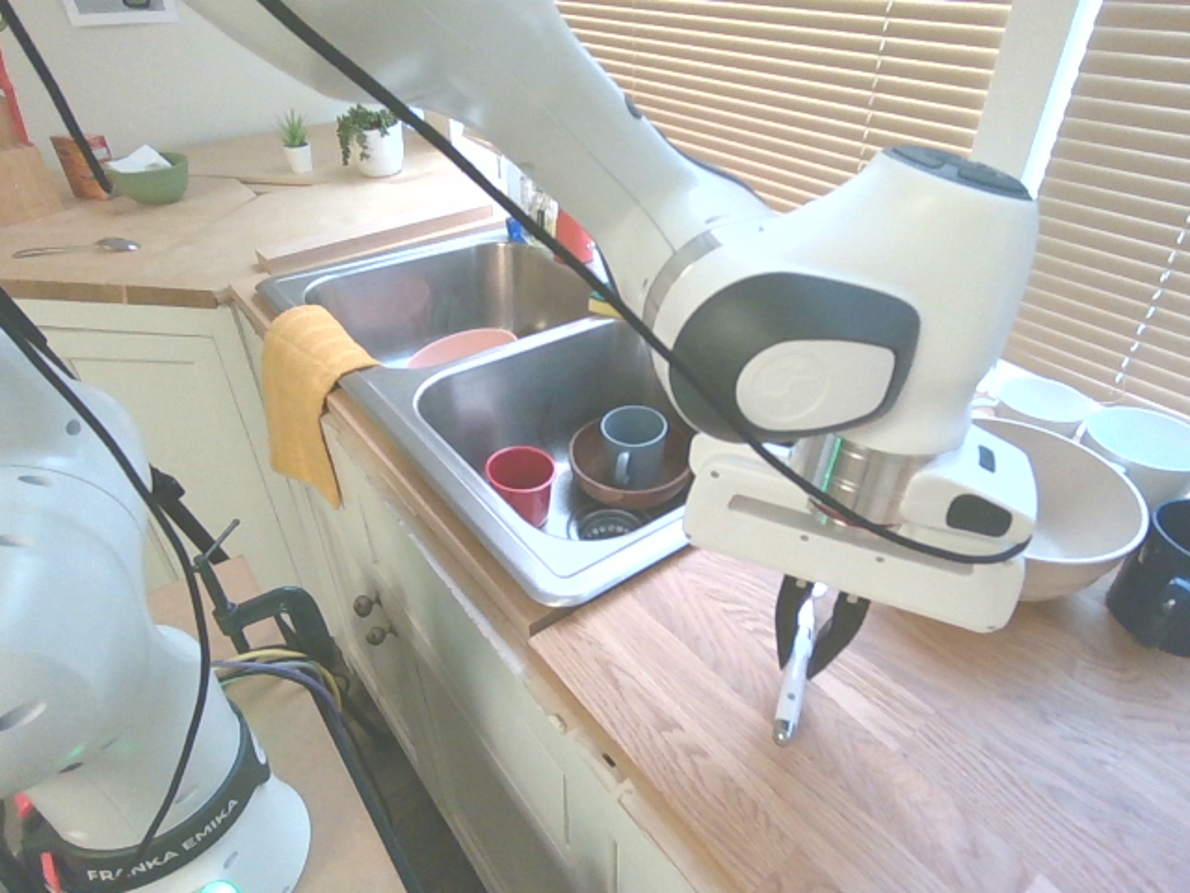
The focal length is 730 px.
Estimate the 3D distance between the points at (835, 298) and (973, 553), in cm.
18.3
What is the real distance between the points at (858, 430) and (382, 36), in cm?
26.6
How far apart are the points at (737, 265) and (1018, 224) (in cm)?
11.8
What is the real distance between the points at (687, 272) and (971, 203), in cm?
11.6
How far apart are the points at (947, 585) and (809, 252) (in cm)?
22.4
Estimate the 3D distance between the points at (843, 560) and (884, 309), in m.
0.185
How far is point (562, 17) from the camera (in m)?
0.320
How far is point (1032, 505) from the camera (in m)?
0.375
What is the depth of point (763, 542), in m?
0.454
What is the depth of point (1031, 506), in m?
0.373
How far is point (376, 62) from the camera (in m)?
0.235
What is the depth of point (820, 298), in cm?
29.7
